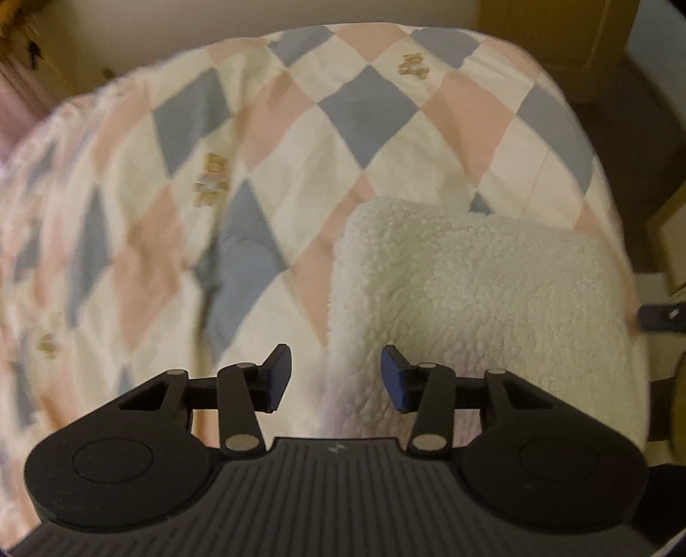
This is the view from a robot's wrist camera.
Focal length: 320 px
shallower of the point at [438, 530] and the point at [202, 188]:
point at [438, 530]
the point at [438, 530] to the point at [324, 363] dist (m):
0.21
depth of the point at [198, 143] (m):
0.39
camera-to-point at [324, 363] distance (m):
0.25
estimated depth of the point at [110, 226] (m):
0.36
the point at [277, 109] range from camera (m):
0.41
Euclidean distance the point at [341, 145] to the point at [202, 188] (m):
0.18
